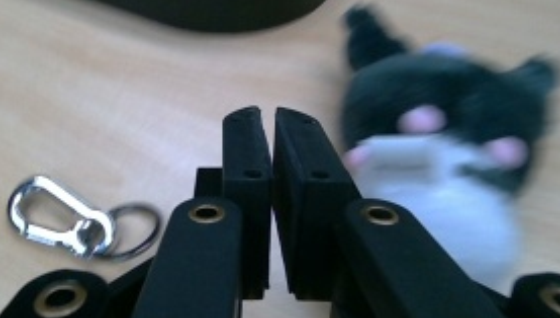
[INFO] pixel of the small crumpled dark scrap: No small crumpled dark scrap in this image
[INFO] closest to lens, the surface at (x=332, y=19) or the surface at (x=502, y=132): The surface at (x=502, y=132)
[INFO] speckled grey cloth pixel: Not in this picture
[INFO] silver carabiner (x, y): (x=49, y=213)
